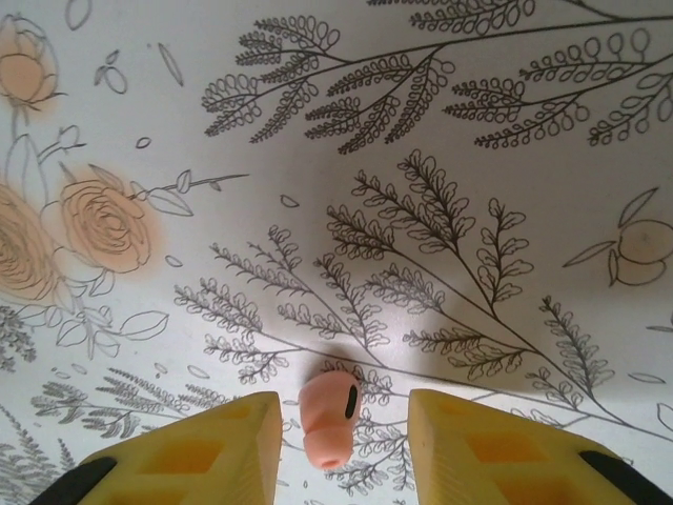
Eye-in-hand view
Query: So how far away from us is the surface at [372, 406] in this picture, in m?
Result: 0.109 m
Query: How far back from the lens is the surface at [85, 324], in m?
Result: 0.125 m
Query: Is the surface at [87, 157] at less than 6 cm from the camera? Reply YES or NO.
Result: NO
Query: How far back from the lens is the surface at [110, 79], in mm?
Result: 87 mm
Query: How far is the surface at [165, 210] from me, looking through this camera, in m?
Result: 0.099 m
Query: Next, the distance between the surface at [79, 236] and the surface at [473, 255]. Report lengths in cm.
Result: 10.1 cm
